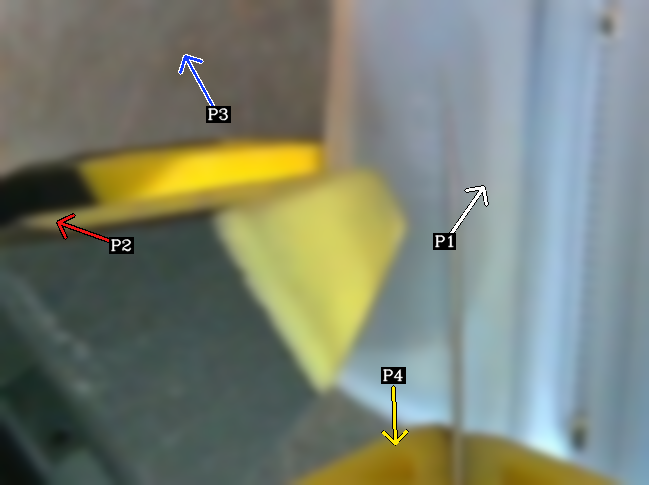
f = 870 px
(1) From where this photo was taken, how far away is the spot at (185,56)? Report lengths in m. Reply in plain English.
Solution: The depth is 0.305 m.
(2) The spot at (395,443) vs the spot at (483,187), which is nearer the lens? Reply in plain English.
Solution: Pretty sure it's the spot at (395,443).
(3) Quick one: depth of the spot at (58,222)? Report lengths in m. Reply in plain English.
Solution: Roughly 0.149 m from the viewpoint.
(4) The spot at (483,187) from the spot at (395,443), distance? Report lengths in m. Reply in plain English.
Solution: Estimated: 0.081 m.
